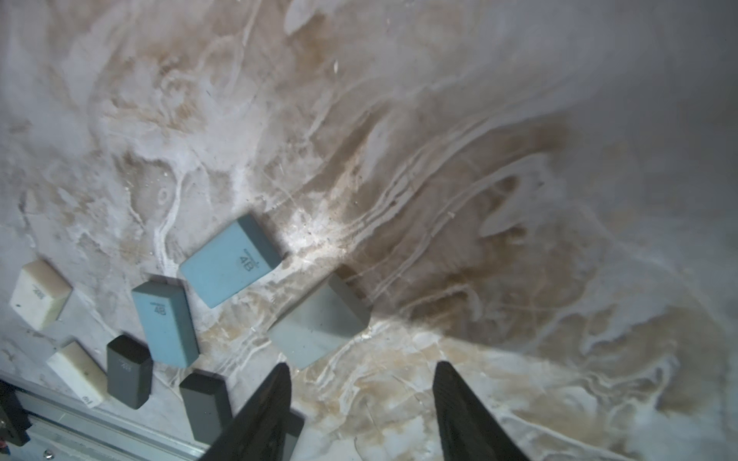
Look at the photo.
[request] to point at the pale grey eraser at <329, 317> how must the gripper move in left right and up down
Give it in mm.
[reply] Left by 15 mm / up by 8 mm.
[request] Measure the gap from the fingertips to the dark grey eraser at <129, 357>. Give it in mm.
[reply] 157 mm.
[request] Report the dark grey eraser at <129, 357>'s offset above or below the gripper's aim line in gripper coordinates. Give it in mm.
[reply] Down by 48 mm.
